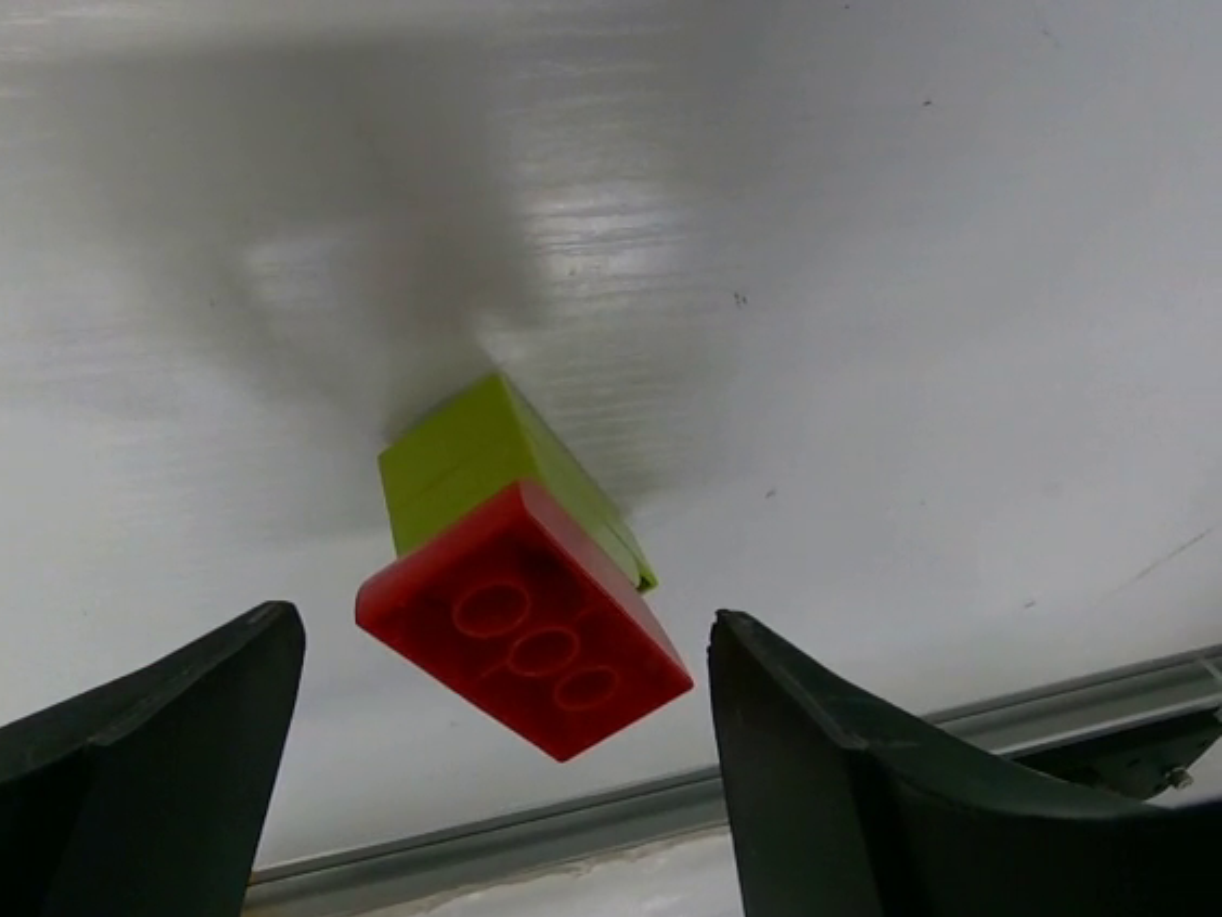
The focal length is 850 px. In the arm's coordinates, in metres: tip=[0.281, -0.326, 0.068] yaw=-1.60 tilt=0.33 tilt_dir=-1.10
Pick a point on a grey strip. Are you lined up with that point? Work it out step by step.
Grey strip: pixel (319, 889)
Going straight down, the gripper lands at: (494, 623)
Gap right in the image ≈ -0.054 m
Gap up in the image ≈ -0.192 m
Image right, in the arm's axes = (cos(yaw), sin(yaw)) = (cos(-1.60), sin(-1.60)) = (-0.029, -1.000)
Image up, in the arm's axes = (-sin(yaw), cos(yaw)) = (1.000, -0.029)
Move = gap right × image right + gap up × image up = -0.054 × (-0.029, -1.000) + (-0.192) × (1.000, -0.029) = (-0.190, 0.060) m
New position = tip + move = (0.281, -0.326) + (-0.190, 0.060) = (0.091, -0.266) m
Length of the move = √((-0.190)² + 0.060²) = 0.199 m
Lined up (within 0.02 m)? 0.199 ≥ 0.02, so no
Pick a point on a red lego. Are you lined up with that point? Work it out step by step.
Red lego: pixel (512, 608)
Going straight down, the gripper lands at: (494, 623)
Gap right in the image ≈ 0.002 m
Gap up in the image ≈ 0.011 m
Image right, in the arm's axes = (cos(yaw), sin(yaw)) = (cos(-1.60), sin(-1.60)) = (-0.029, -1.000)
Image up, in the arm's axes = (-sin(yaw), cos(yaw)) = (1.000, -0.029)
Move = gap right × image right + gap up × image up = 0.002 × (-0.029, -1.000) + 0.011 × (1.000, -0.029) = (0.011, -0.002) m
New position = tip + move = (0.281, -0.326) + (0.011, -0.002) = (0.292, -0.328) m
Length of the move = √(0.011² + (-0.002)²) = 0.011 m
Lined up (within 0.02 m)? 0.011 < 0.02, so yes
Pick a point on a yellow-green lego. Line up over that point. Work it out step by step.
Yellow-green lego: pixel (482, 443)
Going straight down, the gripper lands at: (494, 623)
Gap right in the image ≈ 0.006 m
Gap up in the image ≈ 0.017 m
Image right, in the arm's axes = (cos(yaw), sin(yaw)) = (cos(-1.60), sin(-1.60)) = (-0.029, -1.000)
Image up, in the arm's axes = (-sin(yaw), cos(yaw)) = (1.000, -0.029)
Move = gap right × image right + gap up × image up = 0.006 × (-0.029, -1.000) + 0.017 × (1.000, -0.029) = (0.017, -0.006) m
New position = tip + move = (0.281, -0.326) + (0.017, -0.006) = (0.298, -0.332) m
Length of the move = √(0.017² + (-0.006)²) = 0.018 m
Lined up before moving (within 0.02 m)? 0.018 < 0.02, so yes
